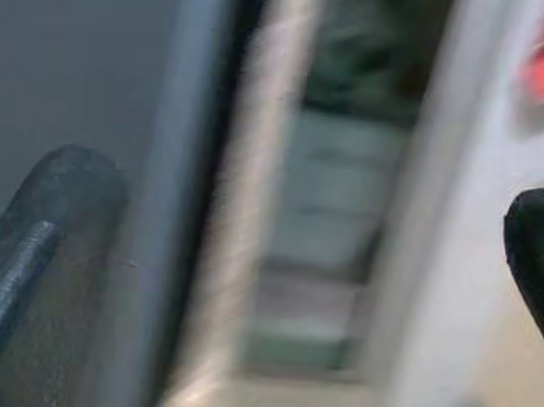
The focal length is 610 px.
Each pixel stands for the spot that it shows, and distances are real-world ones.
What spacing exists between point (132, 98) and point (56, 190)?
138 mm

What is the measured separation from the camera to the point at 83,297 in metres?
0.082

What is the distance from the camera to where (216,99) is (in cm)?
22.3

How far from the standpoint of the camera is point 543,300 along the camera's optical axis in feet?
0.303

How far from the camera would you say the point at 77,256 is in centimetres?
7.7

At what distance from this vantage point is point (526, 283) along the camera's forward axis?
9.7 centimetres

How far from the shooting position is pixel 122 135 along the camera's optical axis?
215 millimetres

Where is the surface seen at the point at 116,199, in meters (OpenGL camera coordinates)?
(-0.024, 0.001, -0.097)

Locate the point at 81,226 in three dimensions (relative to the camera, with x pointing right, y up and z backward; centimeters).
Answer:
(-2.4, -0.3, -7.8)

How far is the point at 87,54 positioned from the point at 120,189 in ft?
0.392

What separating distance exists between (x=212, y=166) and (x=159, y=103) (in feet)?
0.109

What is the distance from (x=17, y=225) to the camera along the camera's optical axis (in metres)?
0.072

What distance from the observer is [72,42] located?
7.86 inches

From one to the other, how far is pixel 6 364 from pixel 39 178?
0.030 metres

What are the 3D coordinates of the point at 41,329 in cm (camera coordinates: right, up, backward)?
(-2.5, -1.4, -6.8)

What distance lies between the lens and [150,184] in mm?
225
